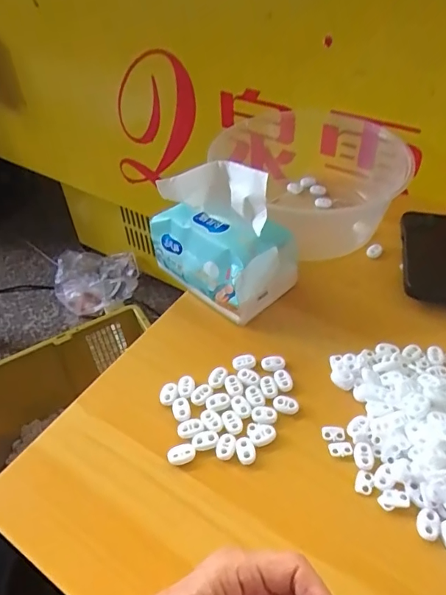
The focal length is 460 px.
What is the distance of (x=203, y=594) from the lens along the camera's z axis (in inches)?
10.17

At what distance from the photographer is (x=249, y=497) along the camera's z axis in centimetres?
35.6

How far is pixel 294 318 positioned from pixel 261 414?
0.406 feet

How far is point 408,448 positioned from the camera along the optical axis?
0.360 metres

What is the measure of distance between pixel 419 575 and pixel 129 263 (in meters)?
1.041

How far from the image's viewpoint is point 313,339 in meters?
0.473

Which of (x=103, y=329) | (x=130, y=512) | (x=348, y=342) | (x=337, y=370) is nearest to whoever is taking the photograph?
(x=130, y=512)

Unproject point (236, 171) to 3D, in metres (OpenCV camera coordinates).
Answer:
(0.013, -0.121, 0.442)

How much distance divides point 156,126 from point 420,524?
72.8 cm

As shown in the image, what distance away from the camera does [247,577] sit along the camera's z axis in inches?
10.35

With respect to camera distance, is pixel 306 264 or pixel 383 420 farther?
pixel 306 264

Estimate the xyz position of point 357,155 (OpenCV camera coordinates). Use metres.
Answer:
(0.186, -0.197, 0.634)

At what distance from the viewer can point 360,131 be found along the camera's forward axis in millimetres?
615

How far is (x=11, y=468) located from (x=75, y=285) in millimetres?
847

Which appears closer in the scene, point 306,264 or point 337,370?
point 337,370

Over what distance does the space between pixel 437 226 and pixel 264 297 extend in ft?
0.850

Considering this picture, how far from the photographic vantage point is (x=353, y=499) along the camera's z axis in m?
0.354

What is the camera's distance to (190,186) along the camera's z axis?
47.4 centimetres

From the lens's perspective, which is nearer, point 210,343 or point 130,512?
point 130,512

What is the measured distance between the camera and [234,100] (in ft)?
2.266

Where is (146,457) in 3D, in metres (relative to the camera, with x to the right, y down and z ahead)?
(-0.064, 0.135, 0.388)

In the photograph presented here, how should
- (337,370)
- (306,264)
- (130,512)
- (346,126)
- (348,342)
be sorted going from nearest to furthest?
1. (130,512)
2. (337,370)
3. (348,342)
4. (306,264)
5. (346,126)

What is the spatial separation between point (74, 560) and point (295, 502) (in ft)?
0.554
